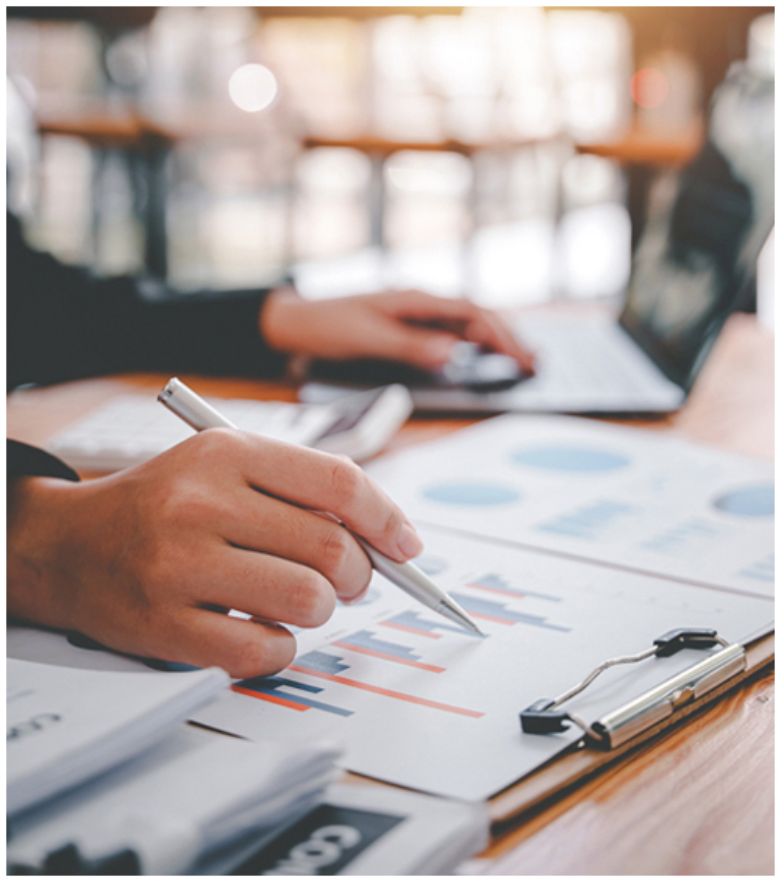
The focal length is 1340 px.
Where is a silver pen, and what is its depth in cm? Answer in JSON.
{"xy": [380, 562], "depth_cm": 47.0}
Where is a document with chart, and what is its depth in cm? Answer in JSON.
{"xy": [469, 679], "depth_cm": 44.9}
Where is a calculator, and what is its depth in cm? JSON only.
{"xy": [267, 419], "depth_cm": 74.1}
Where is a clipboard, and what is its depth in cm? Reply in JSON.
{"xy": [609, 754], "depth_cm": 40.9}
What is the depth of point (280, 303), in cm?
97.0
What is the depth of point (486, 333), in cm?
90.4
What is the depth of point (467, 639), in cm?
48.0
